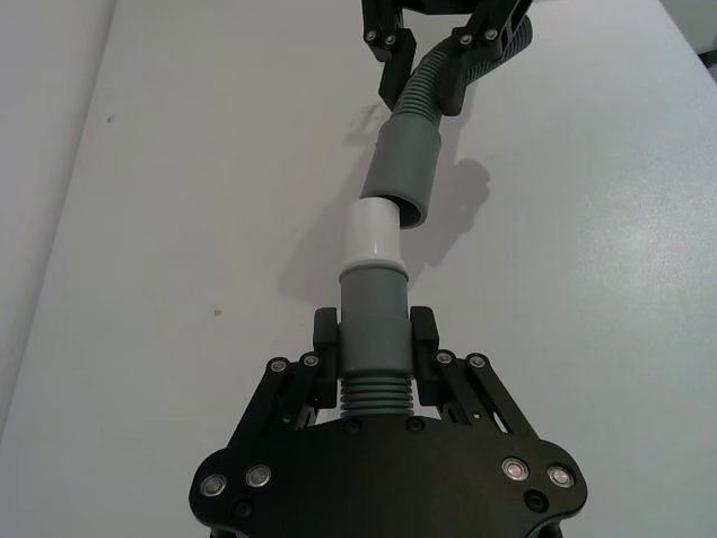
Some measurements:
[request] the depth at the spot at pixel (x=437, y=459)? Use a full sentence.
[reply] The depth of the spot at pixel (x=437, y=459) is 9.6 cm.
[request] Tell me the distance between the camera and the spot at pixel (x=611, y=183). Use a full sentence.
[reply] From the viewpoint of this photo, the spot at pixel (x=611, y=183) is 26.8 cm away.
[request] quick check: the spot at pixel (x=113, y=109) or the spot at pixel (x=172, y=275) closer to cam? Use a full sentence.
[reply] Out of the spot at pixel (x=113, y=109) and the spot at pixel (x=172, y=275), closest to the camera is the spot at pixel (x=172, y=275).
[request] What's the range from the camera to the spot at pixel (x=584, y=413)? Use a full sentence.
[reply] From the look of it, the spot at pixel (x=584, y=413) is 20.0 cm from the camera.
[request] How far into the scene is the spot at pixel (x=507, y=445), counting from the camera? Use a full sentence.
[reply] The range from the camera to the spot at pixel (x=507, y=445) is 10.0 cm.
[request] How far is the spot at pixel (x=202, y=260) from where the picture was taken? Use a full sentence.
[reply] The image puts the spot at pixel (x=202, y=260) at a depth of 29.5 cm.
